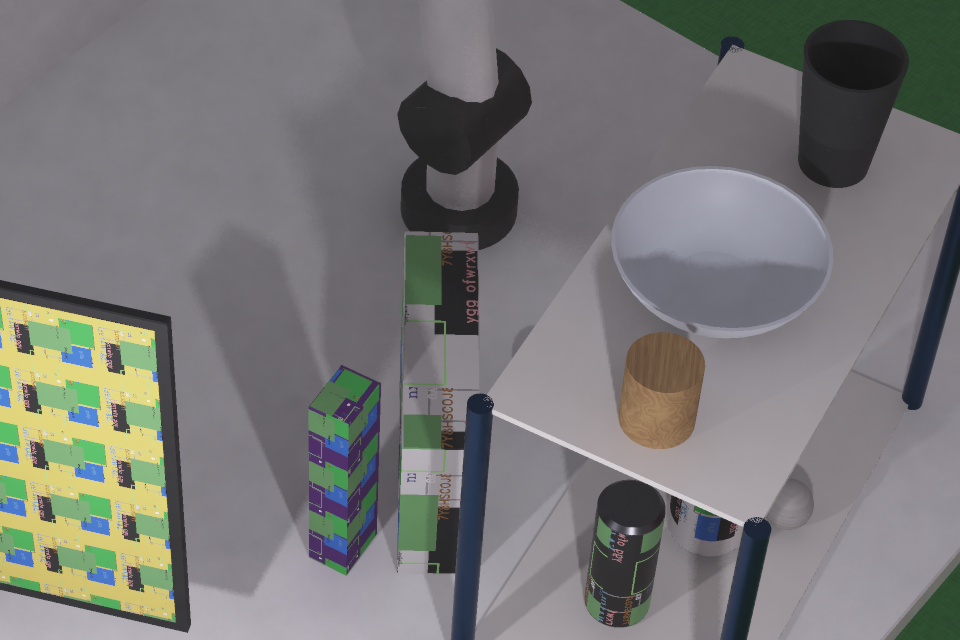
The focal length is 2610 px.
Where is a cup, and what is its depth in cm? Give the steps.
Pixel: (847, 98)
Endpoints: (849, 186), (857, 20)
Span in pixels = √((857 − 849)² + (186 − 20)²) = 166 px
True span ≈ 12.7 cm
Depth = focal length × true span / span in pixels = 2610 × 12.7 / 166 = 199.7 cm
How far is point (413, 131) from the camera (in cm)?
227.9
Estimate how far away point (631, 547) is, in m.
2.005
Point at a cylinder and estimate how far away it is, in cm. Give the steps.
Pixel: (661, 390)
Endpoints: (651, 447), (670, 333)
Span in pixels = √((670 − 651)² + (447 − 333)²) = 116 px
True span ≈ 8.0 cm
Depth = focal length × true span / span in pixels = 2610 × 8.0 / 116 = 180.0 cm
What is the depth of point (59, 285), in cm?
230.8
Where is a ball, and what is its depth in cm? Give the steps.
Pixel: (792, 506)
Endpoints: (781, 528), (806, 486)
Span in pixels = √((806 − 781)² + (528 − 486)²) = 49 px
True span ≈ 4.0 cm
Depth = focal length × true span / span in pixels = 2610 × 4.0 / 49 = 213.1 cm
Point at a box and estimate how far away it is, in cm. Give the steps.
Pixel: (435, 393)
Endpoints: (436, 573), (442, 232)
Span in pixels = √((442 − 436)² + (573 − 232)²) = 341 px
True span ≈ 27.8 cm
Depth = focal length × true span / span in pixels = 2610 × 27.8 / 341 = 212.8 cm
